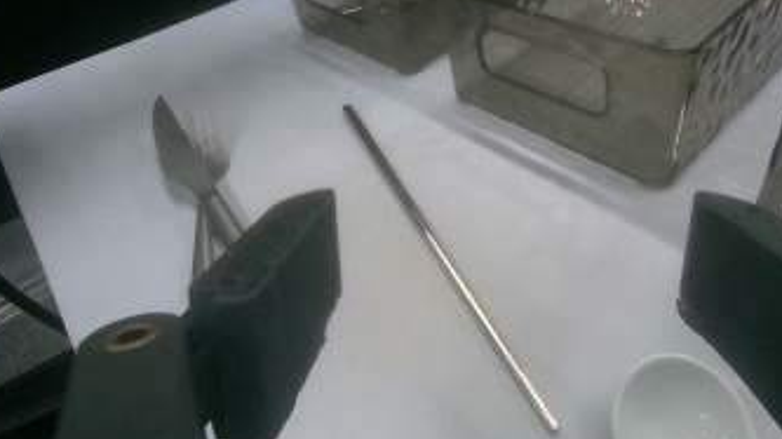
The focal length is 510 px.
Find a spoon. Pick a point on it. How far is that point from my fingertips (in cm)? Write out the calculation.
Where the fingertips would meet: pixel (504, 215), depth ≈ 11.2 cm
Spoon: pixel (682, 421), depth ≈ 16.2 cm
Ahead = object depth − fingertip depth = 16.2 − 11.2 = 5.0 cm
Right of the fingertips ≈ 6.1 cm
Down from the fingertips ≈ 6.9 cm
Distance = √(ahead² + right² + down²) = √(5.0² + 6.1² + 6.9²) = 10.5 cm
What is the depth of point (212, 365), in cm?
6.5
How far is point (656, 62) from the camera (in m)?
0.210
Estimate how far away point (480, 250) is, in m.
0.241
